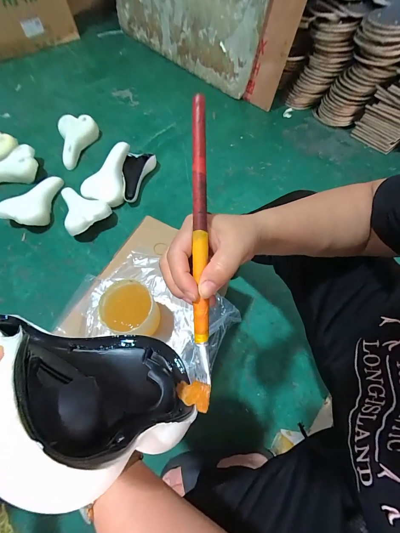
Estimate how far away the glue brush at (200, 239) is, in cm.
22.5
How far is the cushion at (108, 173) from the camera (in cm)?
94.7
